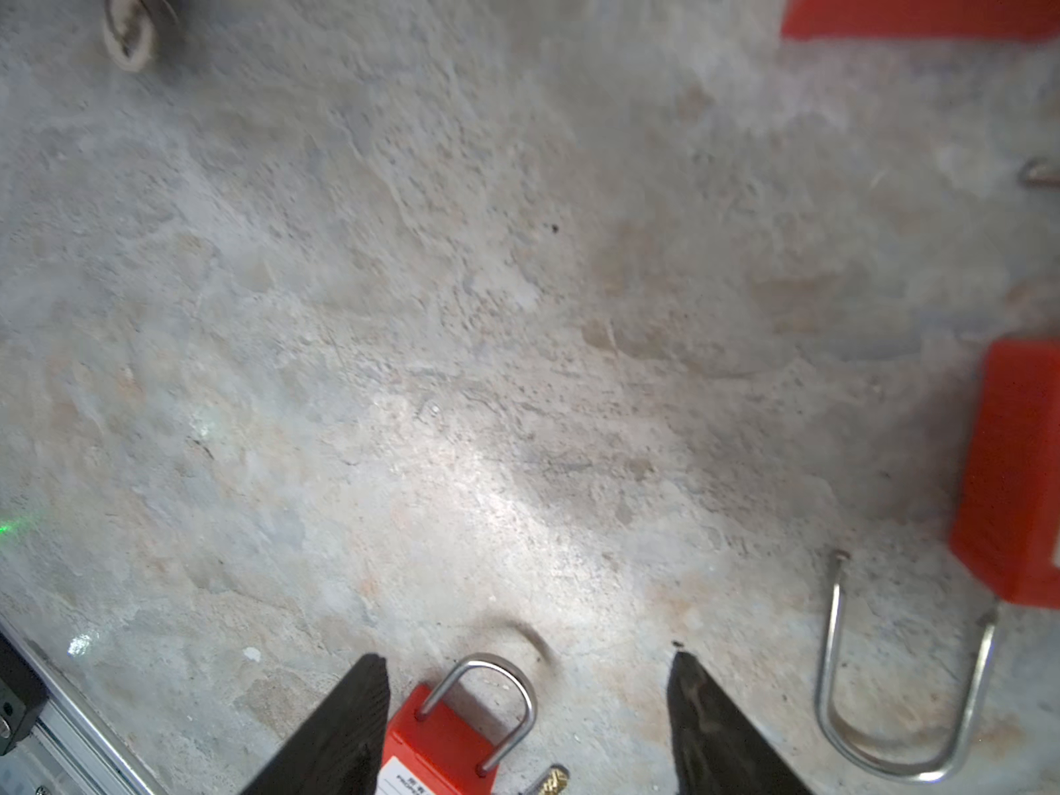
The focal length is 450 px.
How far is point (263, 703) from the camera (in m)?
0.194
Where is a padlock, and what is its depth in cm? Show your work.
Position in the image: (439, 760)
Opposite edges: (404, 703), (498, 764)
Span in the image = sqrt((498 - 404)^2 + (764 - 703)^2) = 112 px
Real span: about 3.7 cm
Depth = focal length * real span / span in the image = 450 * 3.7 / 112 = 14.9 cm
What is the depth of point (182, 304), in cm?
15.2
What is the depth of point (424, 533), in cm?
14.6
